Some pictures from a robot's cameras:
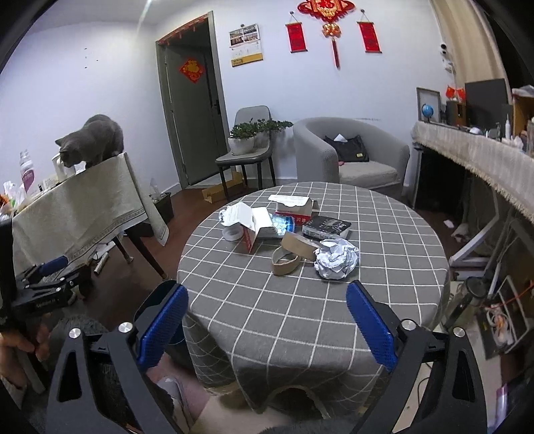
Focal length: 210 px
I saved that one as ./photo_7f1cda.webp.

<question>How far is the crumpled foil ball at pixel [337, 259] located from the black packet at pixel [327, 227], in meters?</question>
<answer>0.098</answer>
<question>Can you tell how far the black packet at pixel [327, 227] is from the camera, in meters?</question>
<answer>0.332</answer>
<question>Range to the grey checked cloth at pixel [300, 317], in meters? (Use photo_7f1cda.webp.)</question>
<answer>0.214</answer>
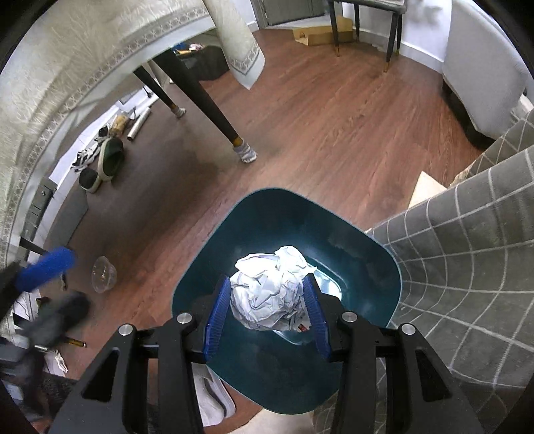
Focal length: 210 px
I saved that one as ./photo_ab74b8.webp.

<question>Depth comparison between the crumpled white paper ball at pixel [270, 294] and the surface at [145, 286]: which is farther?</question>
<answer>surface at [145, 286]</answer>
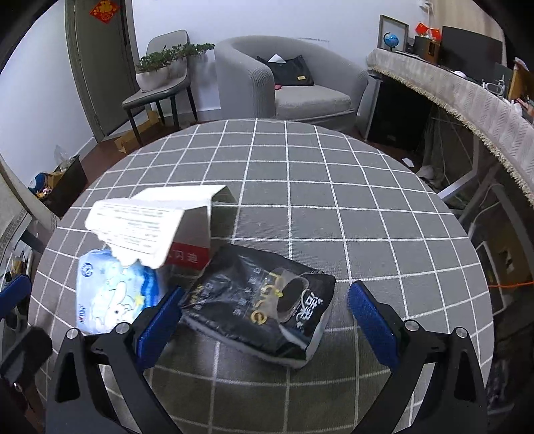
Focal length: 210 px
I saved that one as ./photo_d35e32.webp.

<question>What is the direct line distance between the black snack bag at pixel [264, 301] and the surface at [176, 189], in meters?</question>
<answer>0.098</answer>
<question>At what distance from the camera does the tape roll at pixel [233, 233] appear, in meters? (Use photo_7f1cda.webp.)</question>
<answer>0.380</answer>
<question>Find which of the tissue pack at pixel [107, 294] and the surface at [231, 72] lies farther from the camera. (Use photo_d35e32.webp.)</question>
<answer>surface at [231, 72]</answer>
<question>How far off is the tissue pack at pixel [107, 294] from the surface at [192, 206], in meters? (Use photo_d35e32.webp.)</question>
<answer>0.090</answer>
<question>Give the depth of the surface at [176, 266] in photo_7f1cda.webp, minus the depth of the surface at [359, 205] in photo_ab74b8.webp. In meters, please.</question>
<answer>0.641</answer>
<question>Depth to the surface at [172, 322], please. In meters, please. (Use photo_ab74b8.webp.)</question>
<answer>0.072</answer>
